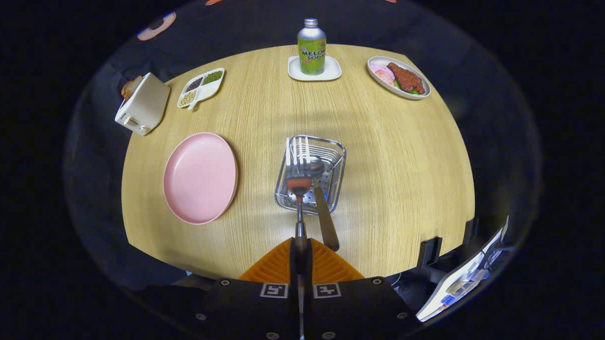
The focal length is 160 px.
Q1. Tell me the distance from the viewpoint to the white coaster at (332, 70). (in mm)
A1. 353

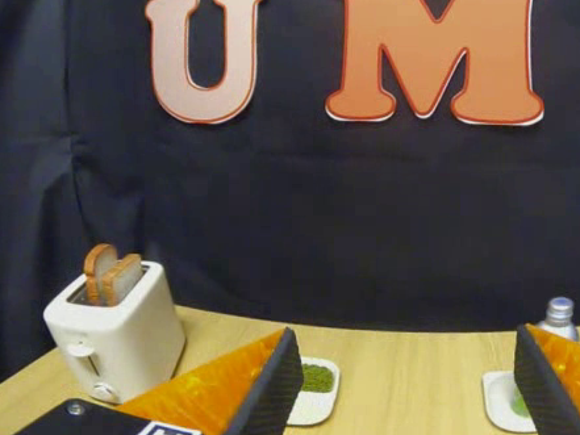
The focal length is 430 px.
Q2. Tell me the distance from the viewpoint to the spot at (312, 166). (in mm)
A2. 747

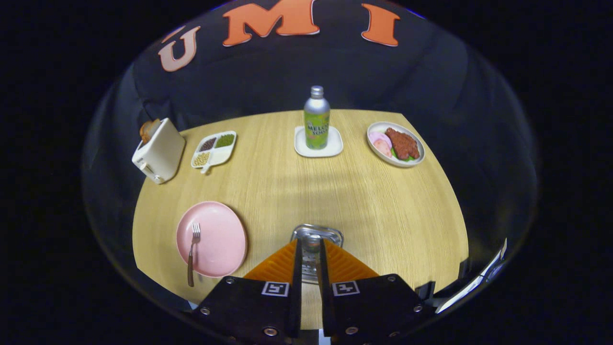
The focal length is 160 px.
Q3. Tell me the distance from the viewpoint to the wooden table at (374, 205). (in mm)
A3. 335

